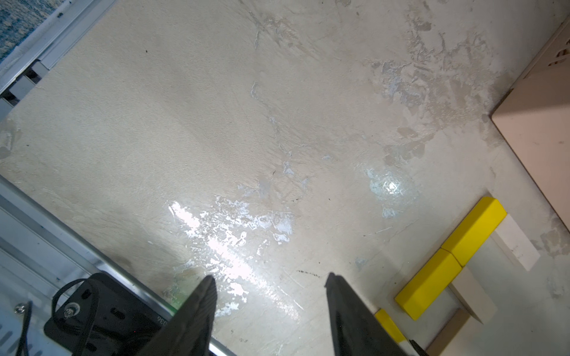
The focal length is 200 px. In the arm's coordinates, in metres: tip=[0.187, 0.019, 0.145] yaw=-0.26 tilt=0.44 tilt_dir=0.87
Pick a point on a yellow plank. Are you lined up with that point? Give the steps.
Yellow plank: pixel (487, 214)
Spot straight below the gripper: (255, 212)
Gap right in the image ≈ 0.300 m
Gap up in the image ≈ -0.011 m
Image right, in the arm's axes = (cos(yaw), sin(yaw)) = (cos(-0.26), sin(-0.26)) = (0.966, -0.257)
Image up, in the arm's axes = (-sin(yaw), cos(yaw)) = (0.257, 0.966)
Move = gap right × image right + gap up × image up = 0.300 × (0.966, -0.257) + (-0.011) × (0.257, 0.966) = (0.287, -0.088) m
New position = tip + move = (0.187, 0.019) + (0.287, -0.088) = (0.474, -0.069) m
Distance to move = √(0.287² + (-0.088)²) = 0.300 m
Lined up (within 0.02 m)? 0.300 ≥ 0.02, so no
